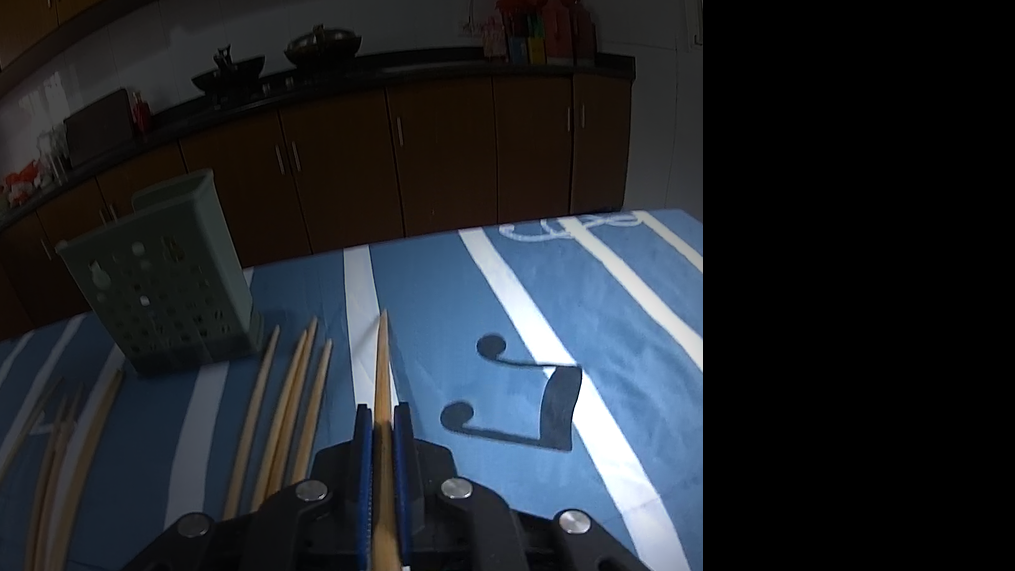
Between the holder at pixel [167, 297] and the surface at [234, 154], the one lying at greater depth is the surface at [234, 154].
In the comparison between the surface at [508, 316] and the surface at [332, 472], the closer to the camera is the surface at [332, 472].
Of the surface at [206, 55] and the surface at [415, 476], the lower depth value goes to the surface at [415, 476].
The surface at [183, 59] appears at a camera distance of 58 in.
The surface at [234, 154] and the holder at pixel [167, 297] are 45 in apart.
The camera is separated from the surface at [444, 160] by 54 in.
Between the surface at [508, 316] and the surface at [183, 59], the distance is 75 in.
